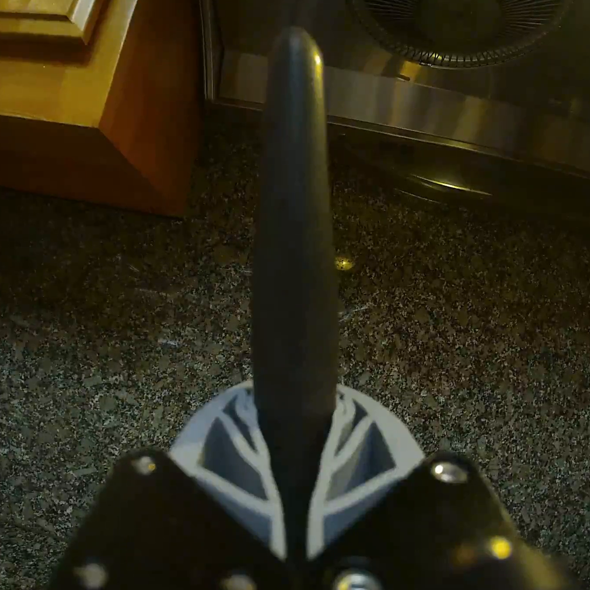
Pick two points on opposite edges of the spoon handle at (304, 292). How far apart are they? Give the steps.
Actual size ≈ 2.1 cm
Edges: (251, 292), (338, 292)
Apparent size = 338 − 251 = 87 px
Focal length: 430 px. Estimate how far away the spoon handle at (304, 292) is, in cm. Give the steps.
Depth = focal length × actual size / apparent size = 430 × 2.1 / 87 = 10.4 cm
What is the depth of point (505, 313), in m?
0.565
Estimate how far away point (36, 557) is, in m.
0.456
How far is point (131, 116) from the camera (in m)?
0.343
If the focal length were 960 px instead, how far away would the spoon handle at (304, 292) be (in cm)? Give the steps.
Depth = focal length × actual size / apparent size = 960 × 2.1 / 87 = 23.2 cm
